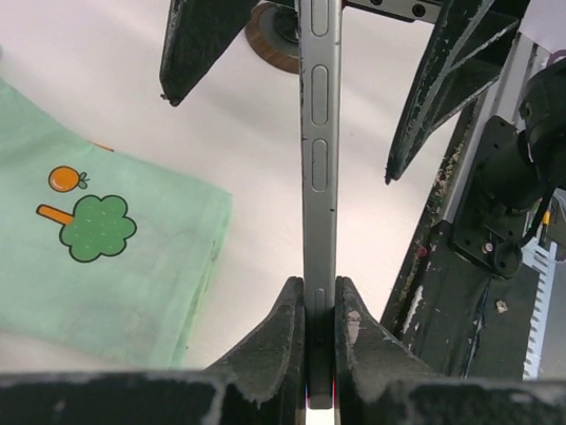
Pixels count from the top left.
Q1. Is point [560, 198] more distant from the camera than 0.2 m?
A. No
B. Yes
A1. B.

